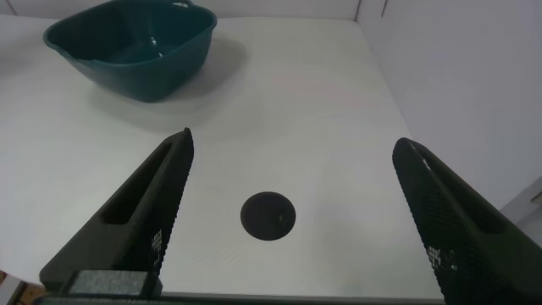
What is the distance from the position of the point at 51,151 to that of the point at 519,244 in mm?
431

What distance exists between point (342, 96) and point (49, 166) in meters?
0.406

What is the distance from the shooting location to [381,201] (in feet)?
0.984

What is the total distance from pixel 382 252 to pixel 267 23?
541mm

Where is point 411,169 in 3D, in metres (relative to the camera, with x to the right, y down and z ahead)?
(0.058, 0.006, 0.112)

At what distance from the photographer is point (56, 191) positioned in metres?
0.298

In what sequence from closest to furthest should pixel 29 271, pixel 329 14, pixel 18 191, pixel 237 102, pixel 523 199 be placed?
pixel 523 199 → pixel 29 271 → pixel 18 191 → pixel 237 102 → pixel 329 14

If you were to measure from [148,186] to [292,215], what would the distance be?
21.1 cm

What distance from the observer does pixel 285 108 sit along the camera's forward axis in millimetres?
407

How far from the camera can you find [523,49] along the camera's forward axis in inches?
8.49

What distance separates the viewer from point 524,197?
0.689 ft

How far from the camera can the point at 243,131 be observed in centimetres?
37.1

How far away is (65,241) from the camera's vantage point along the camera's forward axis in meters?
0.260

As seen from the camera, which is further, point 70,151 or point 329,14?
point 329,14

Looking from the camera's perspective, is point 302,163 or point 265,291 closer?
point 265,291

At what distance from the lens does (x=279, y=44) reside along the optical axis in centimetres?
54.9

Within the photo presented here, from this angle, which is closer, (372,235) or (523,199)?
(523,199)

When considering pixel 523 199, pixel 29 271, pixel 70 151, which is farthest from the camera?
pixel 70 151

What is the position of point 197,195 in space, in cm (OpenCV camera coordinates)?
(-7.8, 4.3, 30.0)

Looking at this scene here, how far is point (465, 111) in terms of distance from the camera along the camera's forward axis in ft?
0.907

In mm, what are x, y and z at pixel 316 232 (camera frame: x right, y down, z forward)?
(47, 76, 273)

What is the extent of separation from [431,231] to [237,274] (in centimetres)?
18.8

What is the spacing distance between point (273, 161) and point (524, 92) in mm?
237
